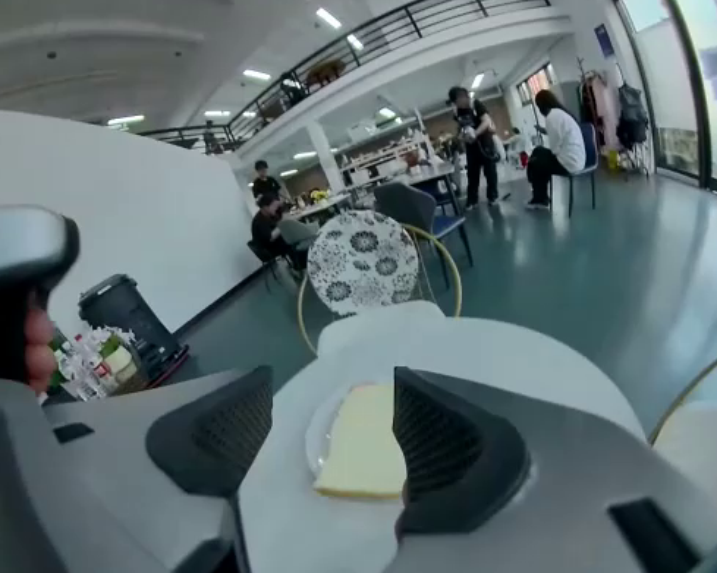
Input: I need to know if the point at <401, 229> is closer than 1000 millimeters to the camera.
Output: yes
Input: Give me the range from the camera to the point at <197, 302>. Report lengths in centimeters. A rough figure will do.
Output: 244 centimeters
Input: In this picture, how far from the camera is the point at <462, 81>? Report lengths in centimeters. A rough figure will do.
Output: 380 centimeters
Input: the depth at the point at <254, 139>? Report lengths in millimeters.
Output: 4029 millimeters
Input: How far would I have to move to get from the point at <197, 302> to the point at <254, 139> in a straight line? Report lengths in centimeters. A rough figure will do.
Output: 394 centimeters
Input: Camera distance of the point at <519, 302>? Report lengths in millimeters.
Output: 1192 millimeters
